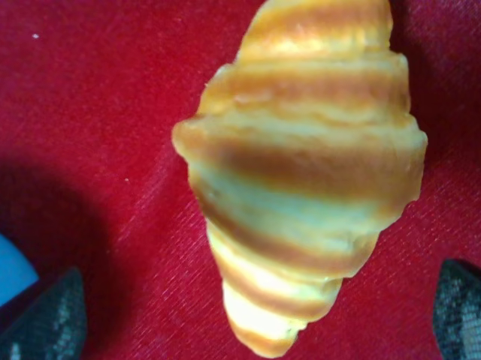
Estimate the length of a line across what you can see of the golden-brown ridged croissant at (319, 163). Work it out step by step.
Actual size ≈ 7.6 cm
Edge pixels: (199, 201), (422, 132)
Size in pixels = sqrt((422 - 199)^2 + (201 - 132)^2) = 233 px
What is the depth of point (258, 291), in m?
0.159
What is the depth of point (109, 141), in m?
0.185
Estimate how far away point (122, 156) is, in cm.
18.7
